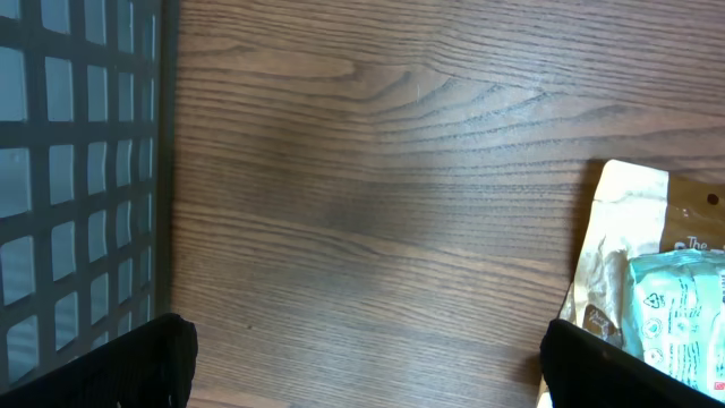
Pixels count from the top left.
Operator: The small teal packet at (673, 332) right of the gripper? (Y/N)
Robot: Y
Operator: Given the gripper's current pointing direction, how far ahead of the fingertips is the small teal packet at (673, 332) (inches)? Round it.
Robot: About 4 inches, forward only.
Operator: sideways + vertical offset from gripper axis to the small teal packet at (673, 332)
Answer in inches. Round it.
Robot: Move 7 inches to the right and 4 inches down.
